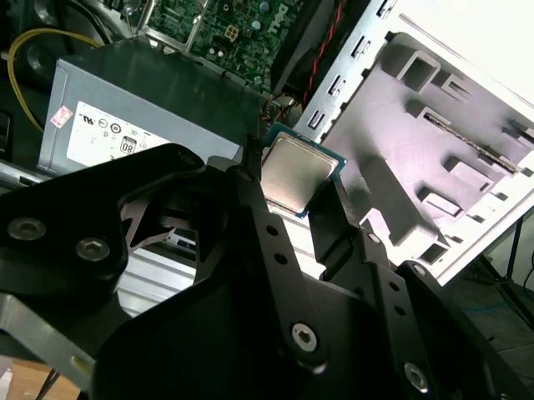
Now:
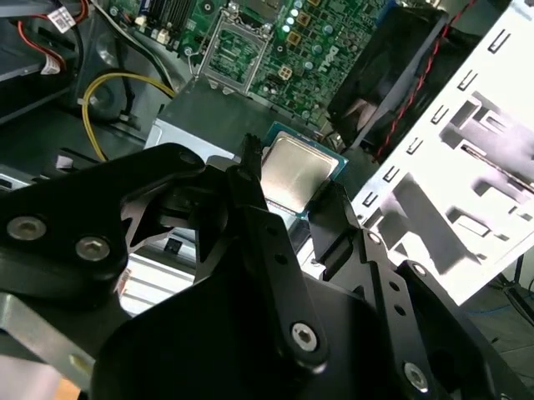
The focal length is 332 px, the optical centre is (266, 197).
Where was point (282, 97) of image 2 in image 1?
[232, 61]
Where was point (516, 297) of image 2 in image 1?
[511, 295]
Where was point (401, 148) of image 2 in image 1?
[323, 89]
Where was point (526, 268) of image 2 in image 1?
[520, 263]
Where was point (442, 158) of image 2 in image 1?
[407, 130]
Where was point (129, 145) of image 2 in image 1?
hidden
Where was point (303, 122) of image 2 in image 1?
[257, 90]
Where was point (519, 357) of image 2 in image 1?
[516, 357]
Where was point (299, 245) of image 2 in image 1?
hidden
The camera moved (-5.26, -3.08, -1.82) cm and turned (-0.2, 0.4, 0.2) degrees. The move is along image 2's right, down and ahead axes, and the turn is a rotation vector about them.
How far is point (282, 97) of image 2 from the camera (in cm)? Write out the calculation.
Same point in image 1: (232, 61)
Lens distortion: small
Without the rotation = (232, 61) rotated by (0.2, -0.4, -0.2) degrees = (229, 60)
Parallax in x = 229 - 282 = -53 px
Pixels from centre = 229 - 266 = -37 px
Depth = (focal length × move right - pixels from centre × move ahead) / parallax = (332 × (-5.26) - (-37) × (-1.82)) / (-53) = (-1746.32 - 67.34) / (-53) = -1813.66 / (-53) = 34.2 cm
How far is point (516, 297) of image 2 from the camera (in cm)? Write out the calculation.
Same point in image 1: (511, 295)
Lens distortion: small
Without the rotation = (511, 295) rotated by (0.2, -0.4, -0.2) degrees = (508, 292)
Parallax in x = 508 - 516 = -8 px, too small to triangulate
Depth ≈ 118.6 cm
